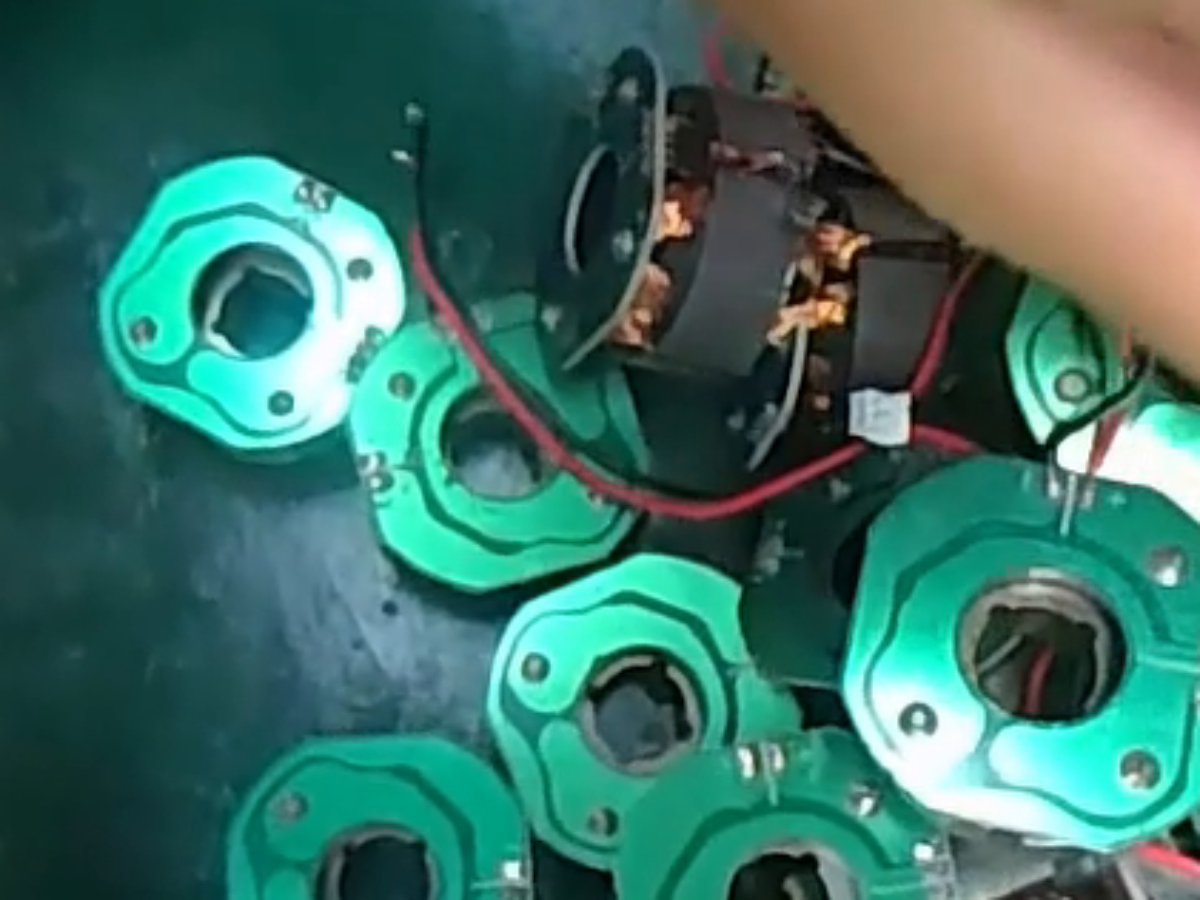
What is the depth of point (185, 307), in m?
0.17
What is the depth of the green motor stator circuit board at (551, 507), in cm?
18.3
